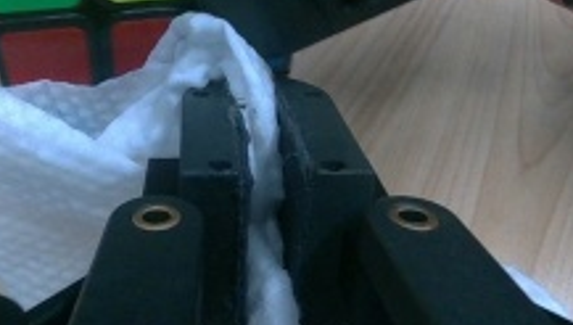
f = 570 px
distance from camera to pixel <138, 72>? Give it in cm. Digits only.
8.4
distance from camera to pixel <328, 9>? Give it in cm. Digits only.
8.6
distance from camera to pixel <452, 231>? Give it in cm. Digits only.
7.5
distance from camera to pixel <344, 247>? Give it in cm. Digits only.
8.3
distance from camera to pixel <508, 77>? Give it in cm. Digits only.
22.6
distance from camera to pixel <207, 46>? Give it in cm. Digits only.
8.3
